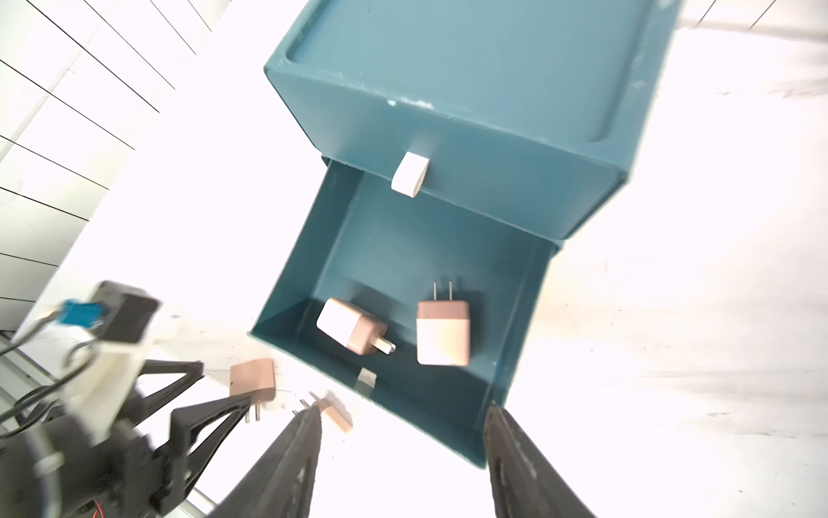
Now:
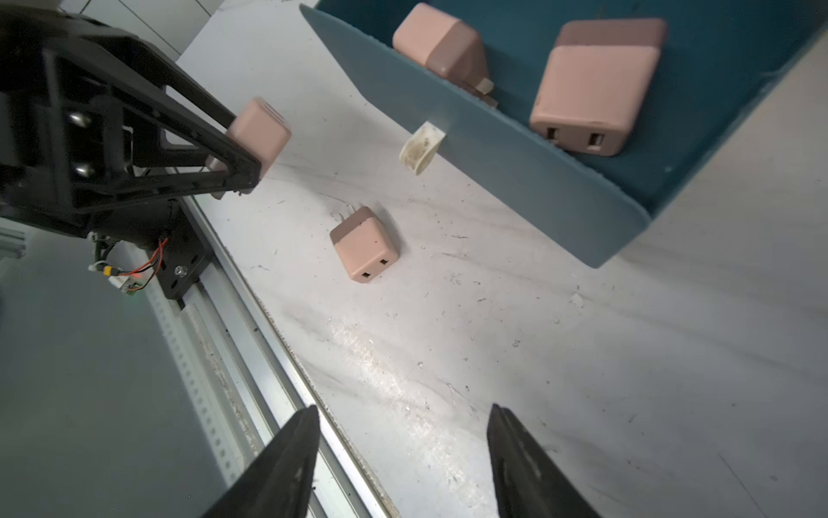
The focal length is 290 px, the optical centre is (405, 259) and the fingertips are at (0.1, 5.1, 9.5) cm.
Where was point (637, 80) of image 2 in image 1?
[463, 338]
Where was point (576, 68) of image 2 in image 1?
[432, 332]
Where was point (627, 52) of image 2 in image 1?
[454, 322]
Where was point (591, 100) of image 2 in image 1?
[445, 352]
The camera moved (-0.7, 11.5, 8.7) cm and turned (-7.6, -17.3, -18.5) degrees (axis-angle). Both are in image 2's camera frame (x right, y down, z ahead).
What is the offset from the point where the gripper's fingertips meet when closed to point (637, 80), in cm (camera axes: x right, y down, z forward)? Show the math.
In image 1: (463, 338)
Lens distortion: small, but non-square pixels can throw off triangulation
Estimated depth ~ 11.6 cm
Right of the camera ~ 9.3 cm
Down from the camera ~ -6.7 cm
Offset = (right, down, depth) - fingertips = (9.3, -6.7, 11.6) - (0.1, 5.1, 9.5) = (9.2, -11.8, 2.1) cm
Between the fingers? no
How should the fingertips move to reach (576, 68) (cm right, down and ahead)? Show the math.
In image 1: (432, 332)
Lens distortion: small, but non-square pixels can throw off triangulation
Estimated depth ~ 12.6 cm
Right of the camera ~ 7.5 cm
Down from the camera ~ -7.7 cm
Offset = (right, down, depth) - fingertips = (7.5, -7.7, 12.6) - (0.1, 5.1, 9.5) = (7.4, -12.8, 3.1) cm
Between the fingers? no
